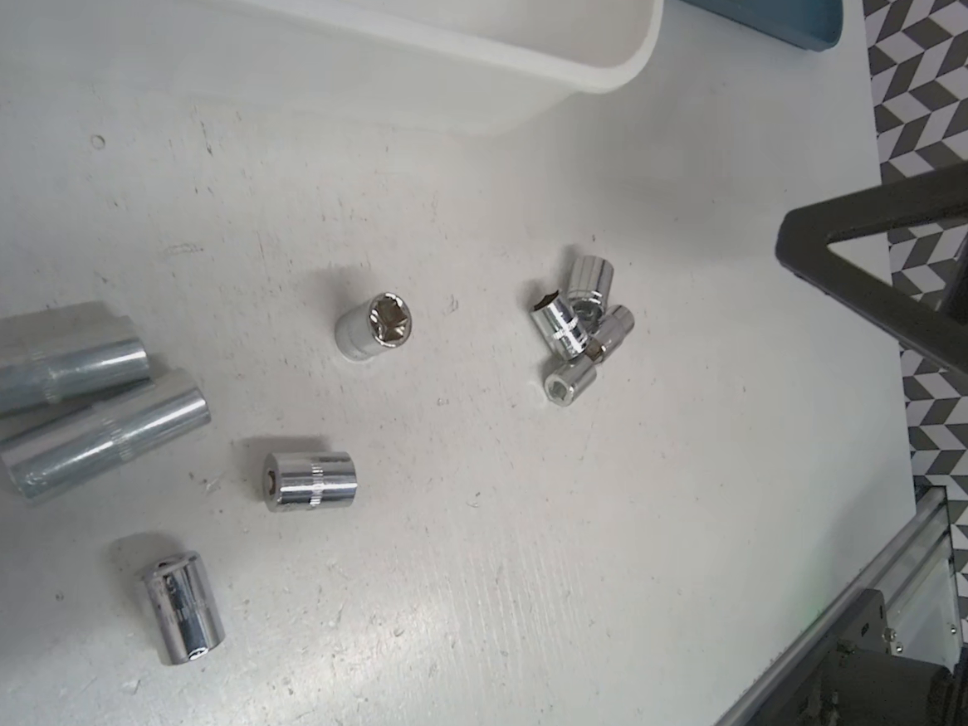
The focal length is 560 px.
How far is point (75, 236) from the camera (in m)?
0.153
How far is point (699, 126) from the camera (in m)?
0.335
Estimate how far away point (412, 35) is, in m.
0.140
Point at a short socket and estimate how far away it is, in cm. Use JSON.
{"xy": [377, 328], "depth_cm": 18.0}
